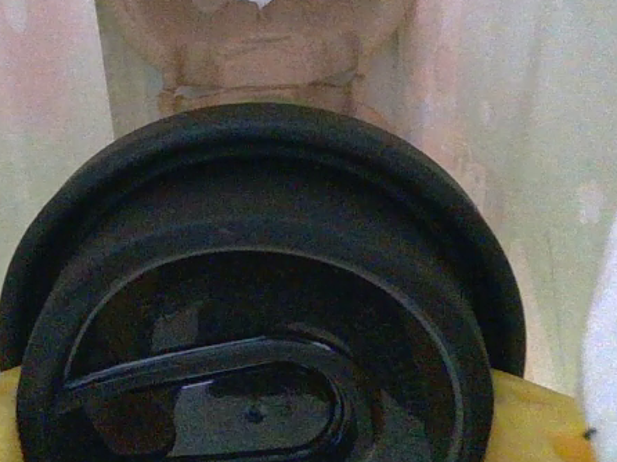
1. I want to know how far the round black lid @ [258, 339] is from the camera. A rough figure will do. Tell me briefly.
Roughly 0.08 m from the viewpoint.
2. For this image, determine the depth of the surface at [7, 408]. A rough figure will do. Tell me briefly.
Roughly 0.07 m.
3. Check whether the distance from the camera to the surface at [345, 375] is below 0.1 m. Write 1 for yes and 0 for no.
1
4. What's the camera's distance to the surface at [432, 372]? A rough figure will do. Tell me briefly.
0.08 m from the camera.
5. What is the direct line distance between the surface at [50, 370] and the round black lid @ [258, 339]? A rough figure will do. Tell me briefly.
Just about 0.03 m.
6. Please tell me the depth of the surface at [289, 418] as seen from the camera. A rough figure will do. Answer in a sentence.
It's about 0.08 m away.
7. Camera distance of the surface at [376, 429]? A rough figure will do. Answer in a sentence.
That's 0.08 m.
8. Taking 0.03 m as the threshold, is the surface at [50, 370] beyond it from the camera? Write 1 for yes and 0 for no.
1
